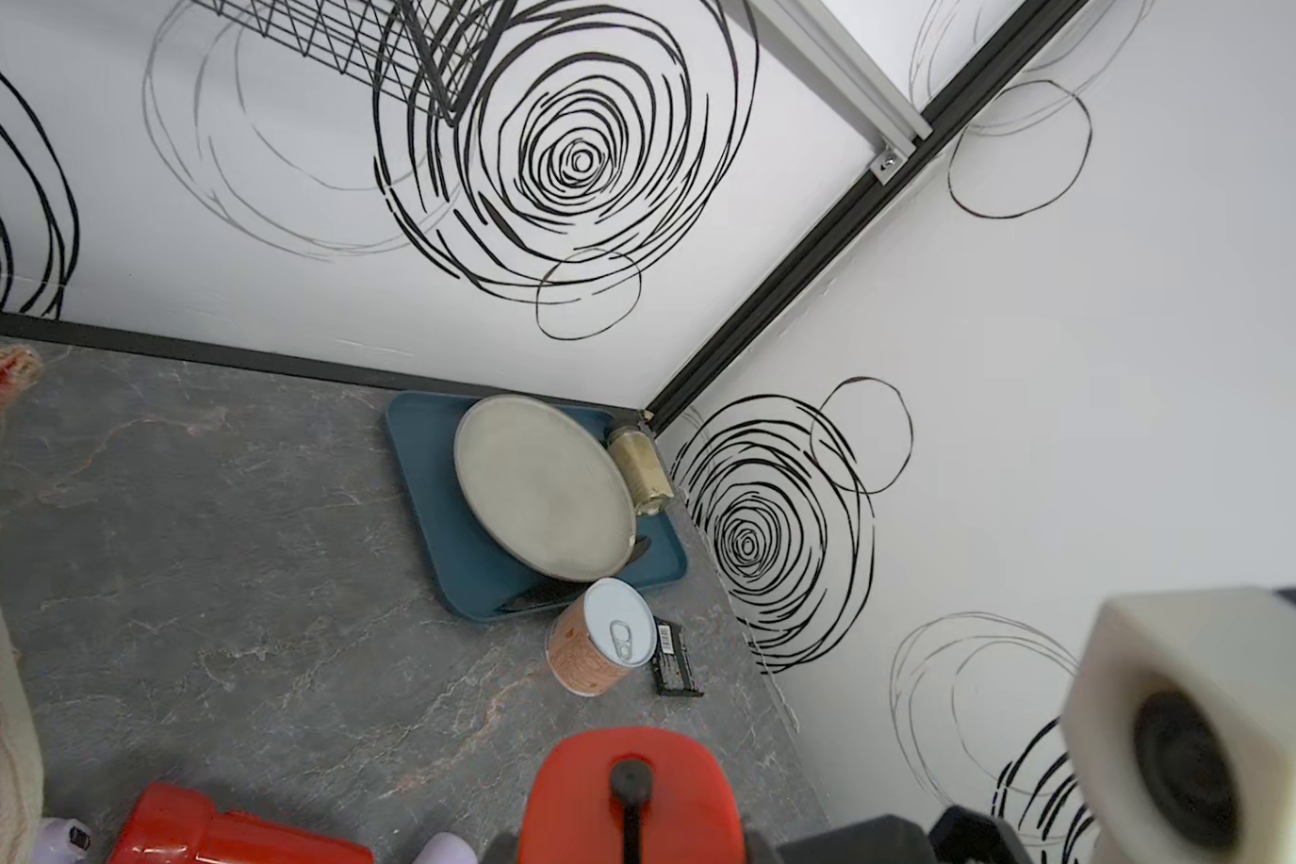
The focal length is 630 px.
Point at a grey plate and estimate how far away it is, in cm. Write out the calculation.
Position in the image: (539, 480)
Endpoints: (462, 420), (627, 558)
Apparent size = sqrt((627 - 462)^2 + (558 - 420)^2) = 215 px
True size: about 20.2 cm
Distance = focal length * true size / apparent size = 630 * 20.2 / 215 = 59.2 cm
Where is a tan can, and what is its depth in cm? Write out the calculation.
Position in the image: (602, 633)
Endpoints: (557, 679), (644, 601)
Apparent size = sqrt((644 - 557)^2 + (679 - 601)^2) = 117 px
True size: about 9.5 cm
Distance = focal length * true size / apparent size = 630 * 9.5 / 117 = 51.2 cm
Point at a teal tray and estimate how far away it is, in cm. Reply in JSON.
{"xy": [477, 570], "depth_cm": 53.5}
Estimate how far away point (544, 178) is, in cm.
53.1
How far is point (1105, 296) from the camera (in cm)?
54.1
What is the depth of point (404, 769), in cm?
42.0
